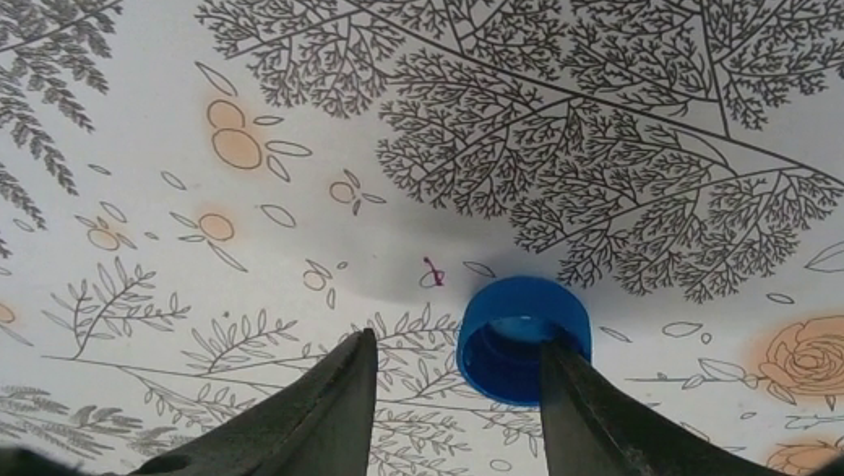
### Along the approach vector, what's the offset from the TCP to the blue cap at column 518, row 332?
0.6 cm

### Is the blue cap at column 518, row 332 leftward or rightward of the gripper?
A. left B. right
B

